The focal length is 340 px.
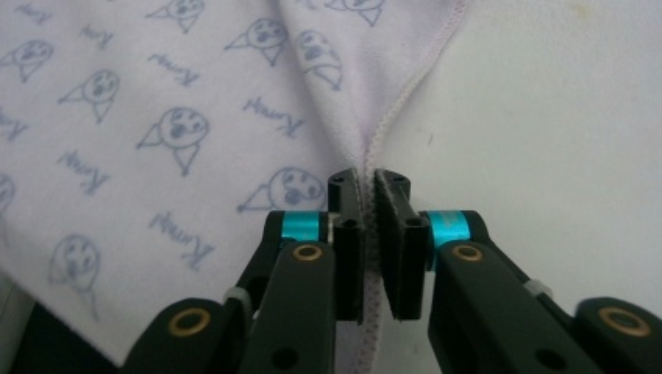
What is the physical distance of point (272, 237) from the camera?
8.5 centimetres

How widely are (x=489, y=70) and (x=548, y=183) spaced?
53 mm

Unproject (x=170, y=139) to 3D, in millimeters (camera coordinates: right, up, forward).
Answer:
(-73, 22, 154)

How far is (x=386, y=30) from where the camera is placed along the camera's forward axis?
6.38 inches

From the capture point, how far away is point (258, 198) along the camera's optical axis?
13.6cm

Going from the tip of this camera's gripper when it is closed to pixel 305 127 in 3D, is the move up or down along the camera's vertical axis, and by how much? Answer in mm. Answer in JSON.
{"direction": "up", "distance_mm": 34}

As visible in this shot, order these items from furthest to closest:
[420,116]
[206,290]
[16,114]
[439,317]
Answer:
[16,114]
[420,116]
[206,290]
[439,317]

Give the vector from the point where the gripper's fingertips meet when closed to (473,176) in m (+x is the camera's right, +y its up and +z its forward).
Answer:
(0.041, 0.010, 0.005)

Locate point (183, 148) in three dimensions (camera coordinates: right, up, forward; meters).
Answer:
(-0.066, 0.017, 0.152)

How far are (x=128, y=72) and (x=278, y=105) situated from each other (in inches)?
3.10

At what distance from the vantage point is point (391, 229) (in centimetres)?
8.2

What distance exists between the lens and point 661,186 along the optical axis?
4.32 inches

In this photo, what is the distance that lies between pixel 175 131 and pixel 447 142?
0.392ft

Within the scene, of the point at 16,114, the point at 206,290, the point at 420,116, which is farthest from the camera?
the point at 16,114

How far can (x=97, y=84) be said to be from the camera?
0.548 feet

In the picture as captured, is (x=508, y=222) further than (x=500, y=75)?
No

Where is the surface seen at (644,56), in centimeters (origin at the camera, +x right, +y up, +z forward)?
(12.5, 5.2, 13.4)

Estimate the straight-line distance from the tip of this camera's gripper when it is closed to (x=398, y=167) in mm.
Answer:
21

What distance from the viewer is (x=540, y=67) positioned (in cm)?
13.7

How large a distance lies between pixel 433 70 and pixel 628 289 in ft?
0.327

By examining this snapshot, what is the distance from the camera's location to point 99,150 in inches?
5.95

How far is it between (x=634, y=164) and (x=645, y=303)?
1.84 inches

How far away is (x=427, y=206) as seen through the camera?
109mm

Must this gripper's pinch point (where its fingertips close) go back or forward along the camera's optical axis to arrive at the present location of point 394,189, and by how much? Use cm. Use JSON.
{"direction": "back", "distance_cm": 1.9}

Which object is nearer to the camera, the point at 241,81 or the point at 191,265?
the point at 191,265

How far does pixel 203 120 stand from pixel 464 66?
4.69 inches
